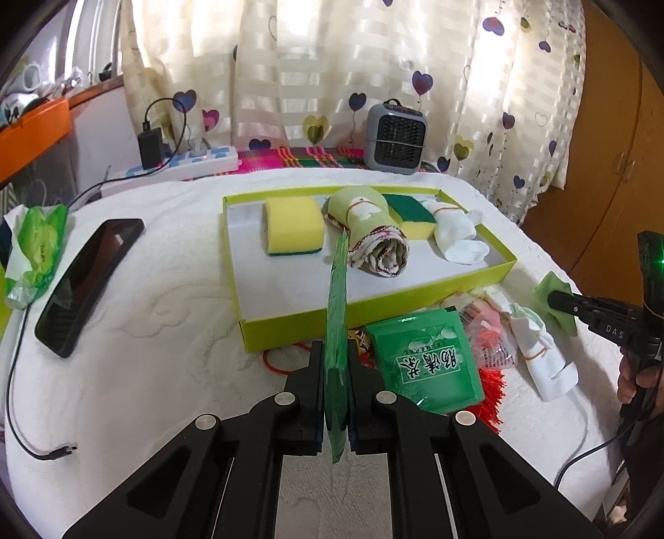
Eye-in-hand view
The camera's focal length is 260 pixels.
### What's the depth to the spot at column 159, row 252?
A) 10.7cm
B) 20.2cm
B

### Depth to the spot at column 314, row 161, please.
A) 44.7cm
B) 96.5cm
A

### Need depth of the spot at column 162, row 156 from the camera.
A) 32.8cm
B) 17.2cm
A

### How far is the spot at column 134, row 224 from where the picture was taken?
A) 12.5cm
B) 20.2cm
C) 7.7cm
B

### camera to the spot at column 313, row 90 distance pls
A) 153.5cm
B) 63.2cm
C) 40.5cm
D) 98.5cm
C

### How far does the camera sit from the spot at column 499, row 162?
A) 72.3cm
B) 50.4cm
A

